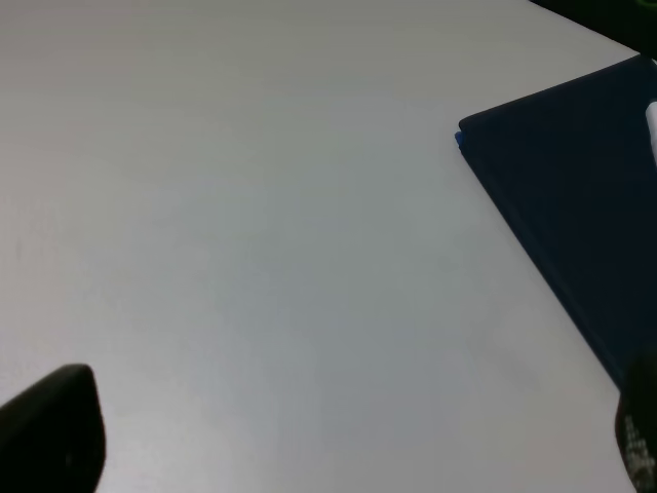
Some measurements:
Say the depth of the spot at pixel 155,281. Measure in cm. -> 40.7 cm
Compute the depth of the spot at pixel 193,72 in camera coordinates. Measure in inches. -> 20.0 in
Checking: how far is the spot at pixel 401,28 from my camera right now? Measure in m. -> 0.523 m
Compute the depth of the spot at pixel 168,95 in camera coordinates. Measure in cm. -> 49.6 cm
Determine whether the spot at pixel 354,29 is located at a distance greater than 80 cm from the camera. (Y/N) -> N
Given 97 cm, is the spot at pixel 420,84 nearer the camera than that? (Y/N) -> Y
